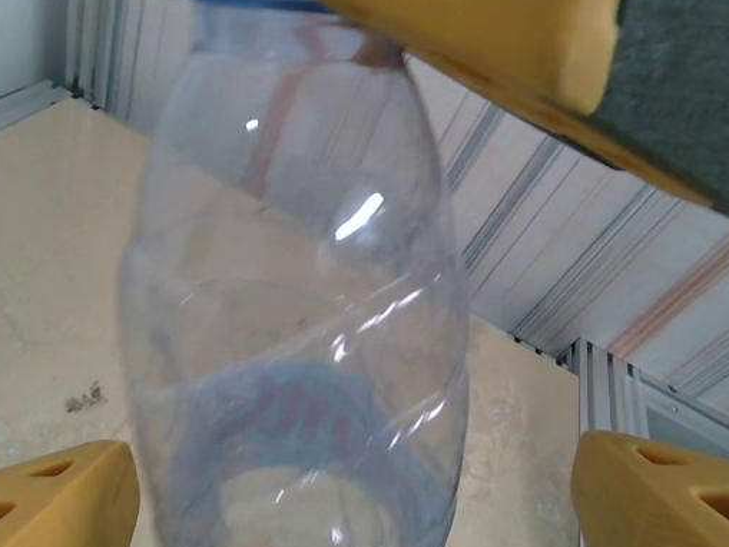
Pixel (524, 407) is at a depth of 61.0 cm.
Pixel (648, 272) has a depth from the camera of 65.5 cm.
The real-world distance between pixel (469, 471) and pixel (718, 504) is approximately 47.9 cm.
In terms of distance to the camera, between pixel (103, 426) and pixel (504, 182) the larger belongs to pixel (504, 182).
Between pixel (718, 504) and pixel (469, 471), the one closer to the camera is pixel (718, 504).
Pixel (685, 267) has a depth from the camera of 63.8 cm.
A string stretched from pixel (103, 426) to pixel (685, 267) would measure 61.3 cm.
